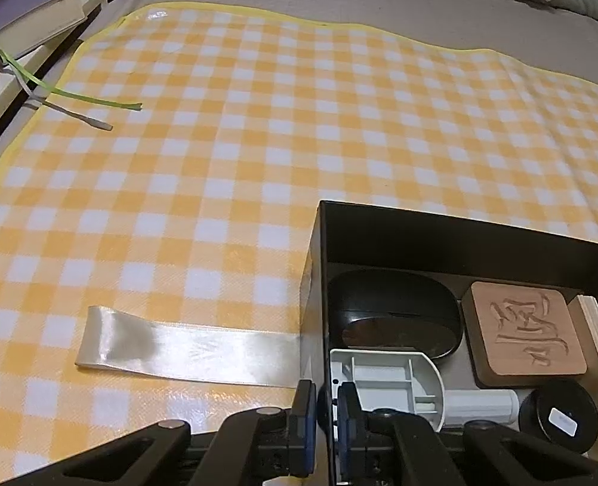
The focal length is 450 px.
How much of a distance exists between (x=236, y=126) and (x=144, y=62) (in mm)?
141

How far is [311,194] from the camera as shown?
31.0 cm

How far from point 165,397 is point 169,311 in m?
0.05

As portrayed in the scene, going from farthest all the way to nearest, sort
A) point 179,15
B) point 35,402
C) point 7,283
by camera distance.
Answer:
point 179,15 → point 7,283 → point 35,402

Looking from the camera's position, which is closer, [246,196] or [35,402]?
[35,402]

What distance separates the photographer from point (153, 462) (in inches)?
2.92

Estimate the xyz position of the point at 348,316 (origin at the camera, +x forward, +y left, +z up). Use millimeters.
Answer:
(218, -25, -37)

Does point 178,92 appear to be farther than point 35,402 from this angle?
Yes

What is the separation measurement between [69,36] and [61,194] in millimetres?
268

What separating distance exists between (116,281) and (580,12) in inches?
39.59

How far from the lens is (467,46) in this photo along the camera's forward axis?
0.52 m

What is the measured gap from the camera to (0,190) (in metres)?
0.27

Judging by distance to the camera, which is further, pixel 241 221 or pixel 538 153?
pixel 538 153

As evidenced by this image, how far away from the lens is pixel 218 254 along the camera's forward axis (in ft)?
0.87

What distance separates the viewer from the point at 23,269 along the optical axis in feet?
0.78

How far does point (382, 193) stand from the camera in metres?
0.32

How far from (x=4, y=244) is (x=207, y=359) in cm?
16.1

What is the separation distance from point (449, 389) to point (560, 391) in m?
0.07

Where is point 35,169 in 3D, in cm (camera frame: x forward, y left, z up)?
(29.1, 19.8, 5.9)

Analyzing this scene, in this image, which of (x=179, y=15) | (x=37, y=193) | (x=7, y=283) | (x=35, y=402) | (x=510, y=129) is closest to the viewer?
(x=35, y=402)

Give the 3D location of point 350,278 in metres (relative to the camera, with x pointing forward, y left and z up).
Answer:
(0.235, -0.027, -0.019)

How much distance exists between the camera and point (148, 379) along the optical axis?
20.7 centimetres

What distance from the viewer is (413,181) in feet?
1.11
